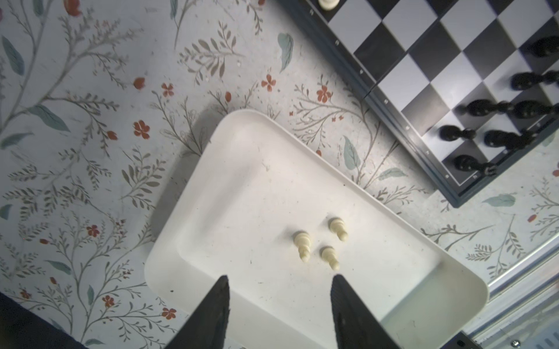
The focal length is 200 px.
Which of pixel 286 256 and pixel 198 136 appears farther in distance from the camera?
pixel 286 256

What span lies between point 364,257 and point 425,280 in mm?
72

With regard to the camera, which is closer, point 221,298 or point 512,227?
point 221,298

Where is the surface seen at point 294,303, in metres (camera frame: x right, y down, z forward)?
(0.017, 0.139, 0.226)

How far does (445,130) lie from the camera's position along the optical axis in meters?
0.156

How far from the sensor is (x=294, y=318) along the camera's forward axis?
23.2 cm

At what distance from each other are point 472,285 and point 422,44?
0.651 ft

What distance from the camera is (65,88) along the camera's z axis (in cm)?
18.4

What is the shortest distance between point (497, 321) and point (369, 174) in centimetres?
23.0

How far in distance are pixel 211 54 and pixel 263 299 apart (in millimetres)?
244

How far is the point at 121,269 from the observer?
23.0cm

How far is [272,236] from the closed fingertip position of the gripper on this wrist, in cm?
11.3

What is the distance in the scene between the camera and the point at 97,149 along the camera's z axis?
196mm

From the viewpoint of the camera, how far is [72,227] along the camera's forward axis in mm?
220

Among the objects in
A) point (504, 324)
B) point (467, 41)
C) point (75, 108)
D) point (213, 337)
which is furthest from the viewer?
point (504, 324)

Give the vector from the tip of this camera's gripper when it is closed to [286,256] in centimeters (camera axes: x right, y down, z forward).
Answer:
(0.8, 3.2, 11.7)

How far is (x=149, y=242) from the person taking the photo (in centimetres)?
22.0

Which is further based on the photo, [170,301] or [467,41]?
[170,301]

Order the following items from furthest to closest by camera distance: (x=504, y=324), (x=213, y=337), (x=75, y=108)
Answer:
(x=504, y=324) > (x=75, y=108) > (x=213, y=337)

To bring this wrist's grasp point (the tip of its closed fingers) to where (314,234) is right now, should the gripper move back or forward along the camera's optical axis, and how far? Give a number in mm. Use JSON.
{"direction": "forward", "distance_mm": 109}

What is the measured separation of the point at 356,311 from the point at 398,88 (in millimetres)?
150

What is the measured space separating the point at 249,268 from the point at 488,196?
0.251 m

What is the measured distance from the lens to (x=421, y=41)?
14.3cm

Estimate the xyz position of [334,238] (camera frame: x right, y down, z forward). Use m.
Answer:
(0.056, 0.061, 0.203)

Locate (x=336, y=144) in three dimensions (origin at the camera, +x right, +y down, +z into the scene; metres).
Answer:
(0.053, -0.027, 0.184)

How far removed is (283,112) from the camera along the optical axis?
0.180 meters

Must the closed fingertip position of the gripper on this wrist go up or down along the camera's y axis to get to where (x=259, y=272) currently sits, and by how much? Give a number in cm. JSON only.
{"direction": "down", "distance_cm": 5.1}
